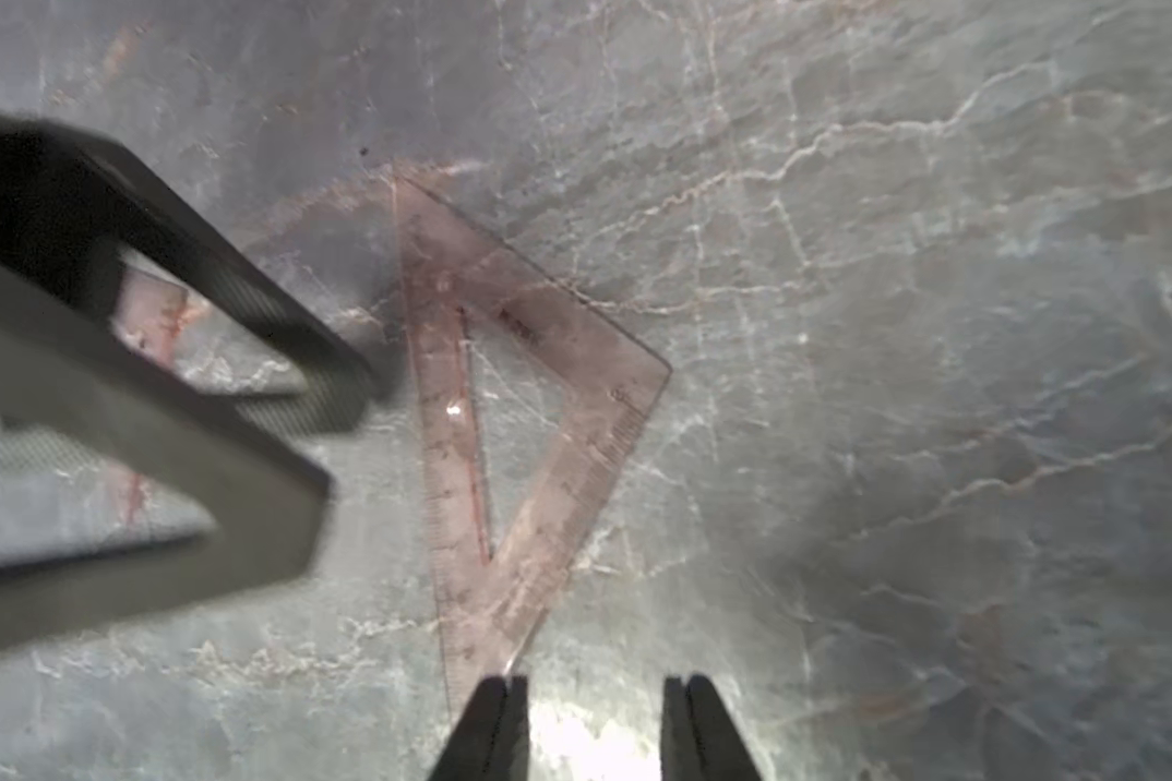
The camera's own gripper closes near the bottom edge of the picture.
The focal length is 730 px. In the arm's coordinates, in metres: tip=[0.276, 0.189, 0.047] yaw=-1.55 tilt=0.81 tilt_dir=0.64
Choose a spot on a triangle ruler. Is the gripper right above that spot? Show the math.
Triangle ruler: at (475, 286)
Going straight down, the gripper lands at: (705, 656)
Offset right in the image ≈ -0.052 m
Offset up in the image ≈ 0.065 m
Image right, in the arm's axes = (cos(yaw), sin(yaw)) = (cos(-1.55), sin(-1.55)) = (0.021, -1.000)
Image up, in the arm's axes = (-sin(yaw), cos(yaw)) = (1.000, 0.021)
Move = offset right · image right + offset up · image up = -0.052 · (0.021, -1.000) + 0.065 · (1.000, 0.021) = (0.064, 0.053) m
New position = tip + move = (0.276, 0.189) + (0.064, 0.053) = (0.340, 0.242) m
Distance to move = √(0.064² + 0.053²) = 0.083 m
Lined up (within 0.02 m)? 0.083 ≥ 0.02, so no
